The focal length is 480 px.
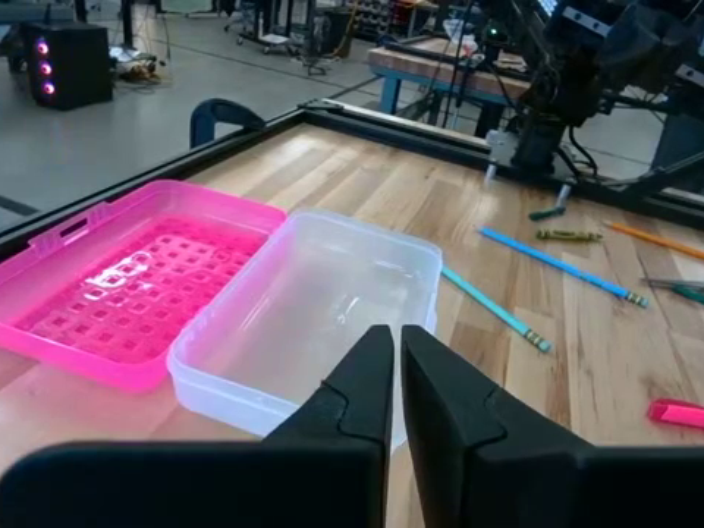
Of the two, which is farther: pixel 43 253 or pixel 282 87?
pixel 282 87

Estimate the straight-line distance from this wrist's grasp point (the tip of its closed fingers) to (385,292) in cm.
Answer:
29.2

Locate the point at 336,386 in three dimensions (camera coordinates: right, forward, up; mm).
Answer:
(-2, 74, -19)

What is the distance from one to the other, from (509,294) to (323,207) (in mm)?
218

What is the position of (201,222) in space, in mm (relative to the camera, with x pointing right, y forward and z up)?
(-143, 454, 40)

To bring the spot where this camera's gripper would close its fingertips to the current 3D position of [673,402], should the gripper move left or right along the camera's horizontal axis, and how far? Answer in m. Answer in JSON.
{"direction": "right", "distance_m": 0.210}

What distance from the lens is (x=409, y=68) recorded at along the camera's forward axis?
174.3 cm

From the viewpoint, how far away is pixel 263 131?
0.673 metres

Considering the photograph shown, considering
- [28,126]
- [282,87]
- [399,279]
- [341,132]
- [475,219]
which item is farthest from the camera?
[282,87]

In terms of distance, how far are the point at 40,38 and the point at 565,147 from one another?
11.798ft

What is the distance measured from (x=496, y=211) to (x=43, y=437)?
511mm

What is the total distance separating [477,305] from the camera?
1.336 feet

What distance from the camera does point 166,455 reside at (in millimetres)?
35

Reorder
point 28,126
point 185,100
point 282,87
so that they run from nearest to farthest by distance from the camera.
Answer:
point 28,126
point 185,100
point 282,87

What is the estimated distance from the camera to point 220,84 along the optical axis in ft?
14.749

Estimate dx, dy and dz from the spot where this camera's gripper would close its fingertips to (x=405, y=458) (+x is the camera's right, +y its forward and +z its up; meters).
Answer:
(0.019, 0.155, -0.089)

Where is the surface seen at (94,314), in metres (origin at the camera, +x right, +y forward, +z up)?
(-0.175, 0.324, -0.034)

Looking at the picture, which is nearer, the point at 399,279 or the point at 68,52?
the point at 399,279

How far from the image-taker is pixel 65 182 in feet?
7.955

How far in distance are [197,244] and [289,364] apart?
16.6 centimetres

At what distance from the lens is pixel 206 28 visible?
5937mm

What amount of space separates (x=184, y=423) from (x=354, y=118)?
65.6 centimetres

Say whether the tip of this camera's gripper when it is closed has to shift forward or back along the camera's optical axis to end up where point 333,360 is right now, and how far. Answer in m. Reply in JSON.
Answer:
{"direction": "forward", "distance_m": 0.215}

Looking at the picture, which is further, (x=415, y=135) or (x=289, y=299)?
(x=415, y=135)

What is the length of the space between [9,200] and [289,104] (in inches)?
98.26

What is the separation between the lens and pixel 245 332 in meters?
0.334

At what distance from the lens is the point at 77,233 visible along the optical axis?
38.0cm
